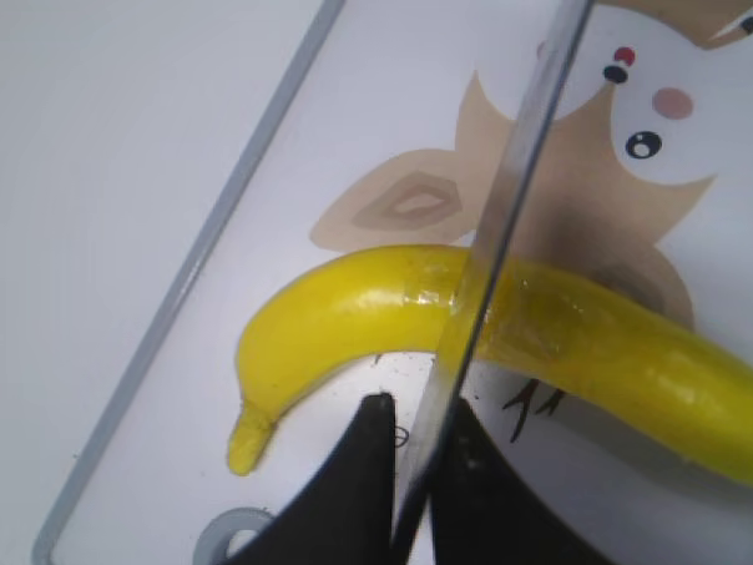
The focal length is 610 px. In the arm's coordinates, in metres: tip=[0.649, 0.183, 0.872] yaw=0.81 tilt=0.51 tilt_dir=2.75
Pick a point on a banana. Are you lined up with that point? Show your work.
Banana: pixel (599, 343)
Going straight down, the gripper lands at: (460, 411)
Error right in the picture ~ 0.041 m
Error up in the picture ~ 0.022 m
Picture right, in the arm's axes = (cos(yaw), sin(yaw)) = (cos(0.81), sin(0.81)) = (0.689, 0.724)
Picture up, in the arm's axes = (-sin(yaw), cos(yaw)) = (-0.724, 0.689)
Move = error right * picture right + error up * picture up = 0.041 * (0.689, 0.724) + 0.022 * (-0.724, 0.689) = (0.012, 0.045) m
Goal = tip + move = (0.649, 0.183) + (0.012, 0.045) = (0.661, 0.228) m
Length of the move = sqrt(0.012**2 + 0.045**2) = 0.047 m
Lined up (within 0.02 m)? 0.047 >= 0.02, so no
